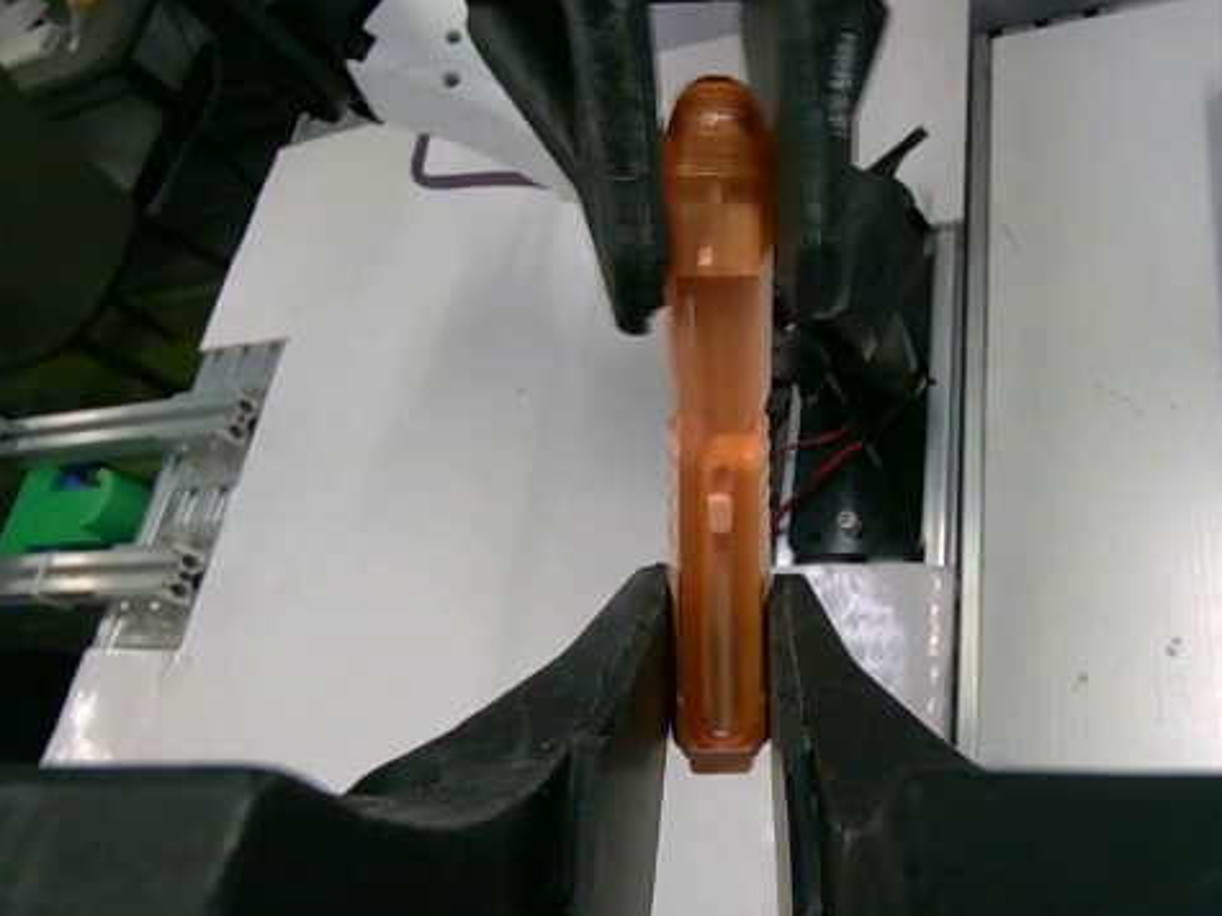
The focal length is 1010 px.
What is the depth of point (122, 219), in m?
1.772
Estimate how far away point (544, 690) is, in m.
0.096
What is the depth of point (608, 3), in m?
0.105
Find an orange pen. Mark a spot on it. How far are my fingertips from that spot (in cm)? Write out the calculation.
Where the fingertips would meet: pixel (720, 593), depth: about 14.9 cm
Orange pen: pixel (719, 168), depth: about 11.6 cm
Ahead = object depth - fingertip depth = 11.6 - 14.9 = -3.3 cm
Right of the fingertips: about 0.1 cm
Down from the fingertips: about -5.3 cm
Total distance = sqrt(ahead^2 + right^2 + down^2) = sqrt((-3.3)^2 + 0.1^2 + (-5.3)^2) = 6.2 cm
